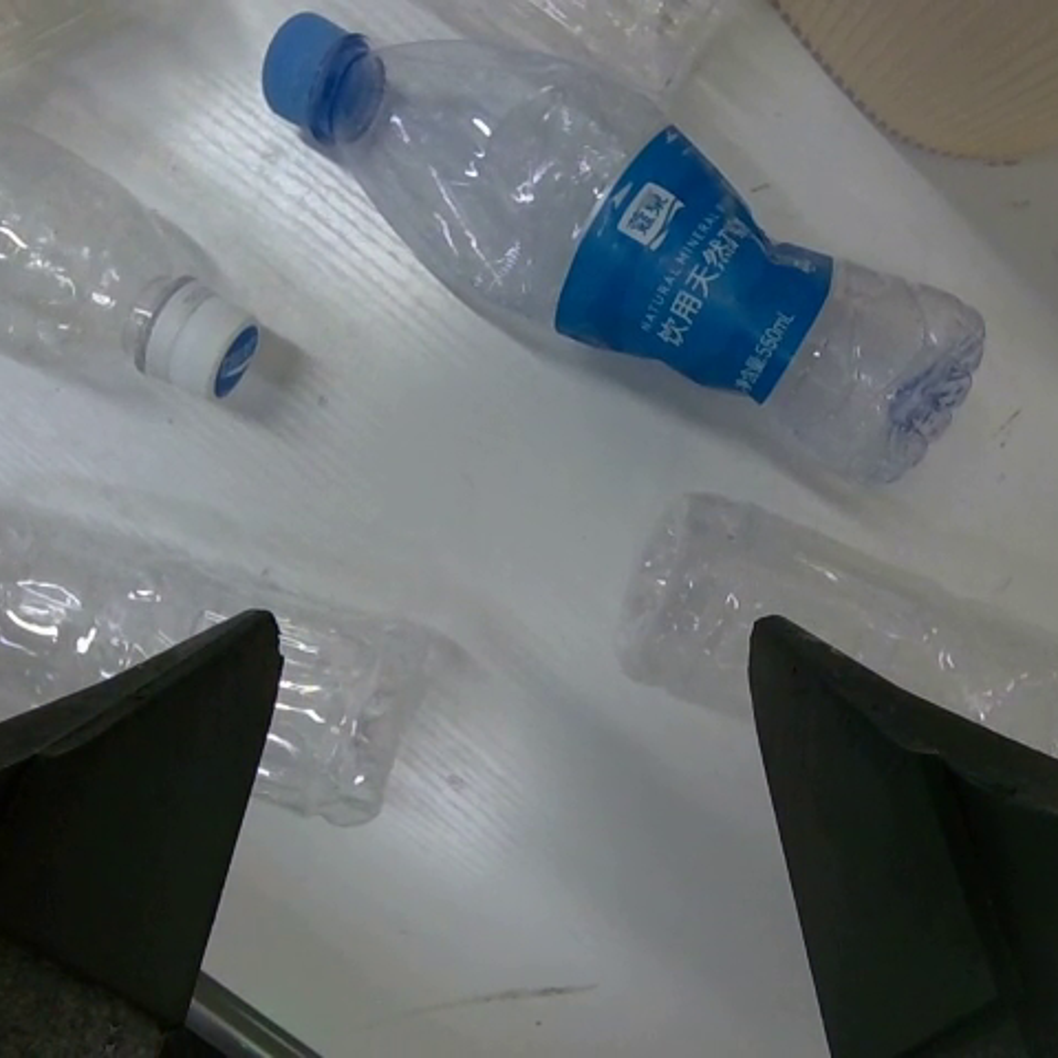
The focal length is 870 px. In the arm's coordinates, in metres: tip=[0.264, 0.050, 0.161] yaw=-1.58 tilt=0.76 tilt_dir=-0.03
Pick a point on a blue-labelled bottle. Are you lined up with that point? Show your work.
Blue-labelled bottle: pixel (536, 181)
Where the gripper would land, going straight down: (523, 531)
Offset right in the picture ≈ 0.004 m
Offset up in the picture ≈ 0.101 m
Picture right, in the arm's axes = (cos(yaw), sin(yaw)) = (cos(-1.58), sin(-1.58)) = (-0.009, -1.000)
Picture up, in the arm's axes = (-sin(yaw), cos(yaw)) = (1.000, -0.009)
Move = offset right * picture right + offset up * picture up = 0.004 * (-0.009, -1.000) + 0.101 * (1.000, -0.009) = (0.101, -0.005) m
Target = tip + move = (0.264, 0.050) + (0.101, -0.005) = (0.365, 0.045) m
Length of the move = sqrt(0.101^2 + (-0.005)^2) = 0.101 m
Lined up (within 0.02 m)? 0.101 >= 0.02, so no
